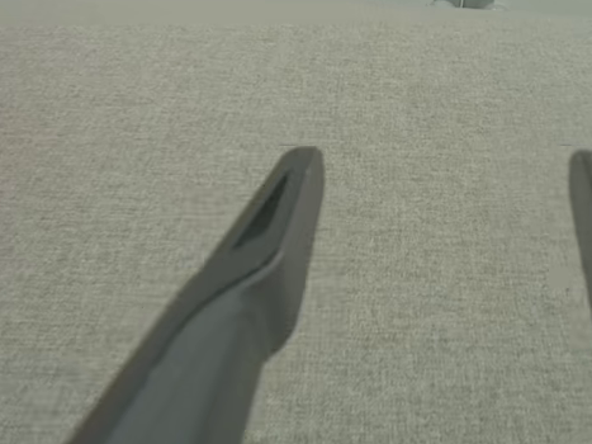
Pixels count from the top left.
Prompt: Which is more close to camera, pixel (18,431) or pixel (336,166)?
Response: pixel (18,431)

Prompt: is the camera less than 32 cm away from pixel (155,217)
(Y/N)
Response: Y

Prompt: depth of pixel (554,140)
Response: roughly 26.4 cm

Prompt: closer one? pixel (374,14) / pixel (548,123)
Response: pixel (548,123)

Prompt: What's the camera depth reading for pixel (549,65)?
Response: roughly 31.8 cm

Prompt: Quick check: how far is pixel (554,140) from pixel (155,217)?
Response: roughly 17.1 cm

